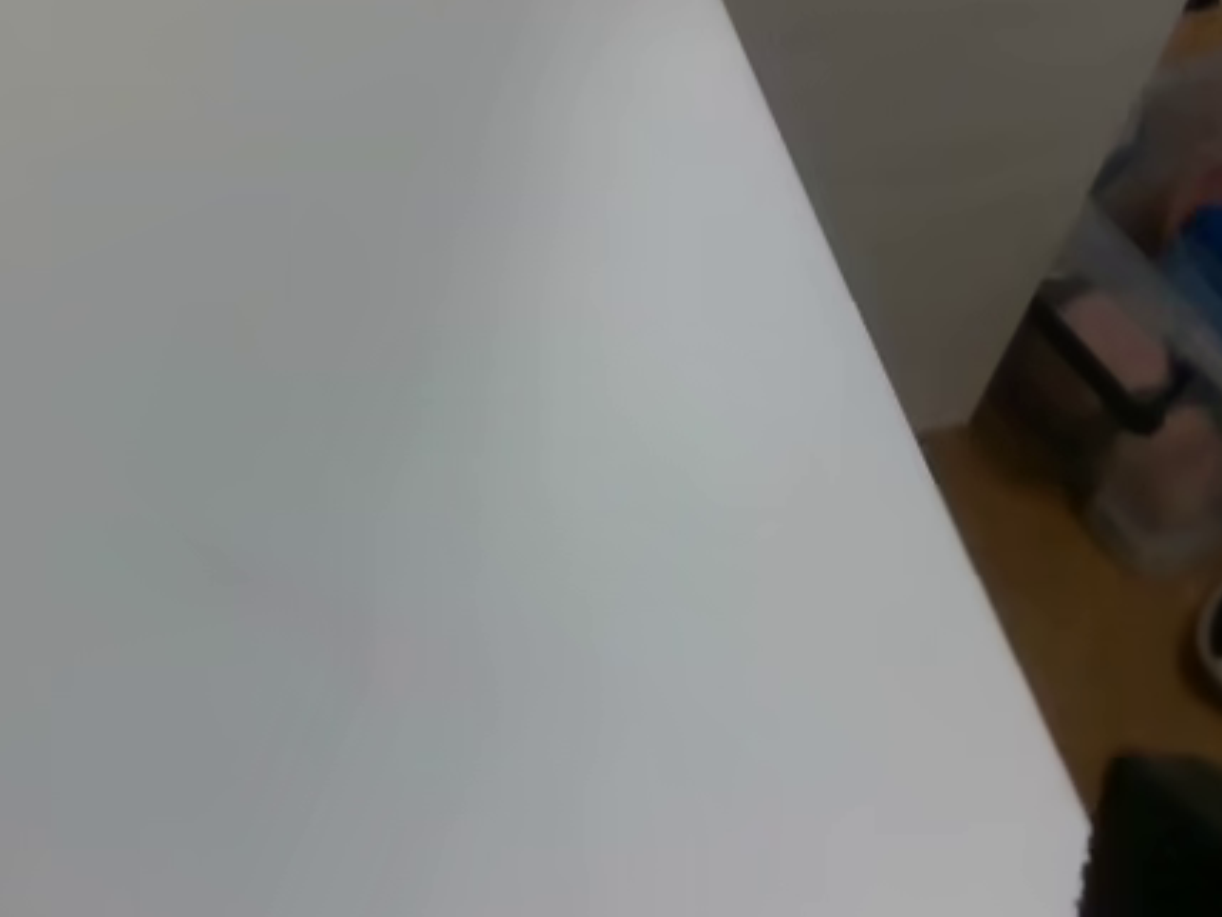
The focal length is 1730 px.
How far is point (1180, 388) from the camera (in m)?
1.254
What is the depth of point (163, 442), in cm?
44.3
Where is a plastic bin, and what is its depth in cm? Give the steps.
Pixel: (1166, 431)
Edge pixels: (1163, 75), (1163, 570)
Span in pixels = 570 - 75 = 495 px
True span ≈ 39.3 cm
Distance from the camera = focal length * true span / span in pixels = 1730 * 39.3 / 495 = 137.4 cm
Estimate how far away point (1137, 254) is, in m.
1.239
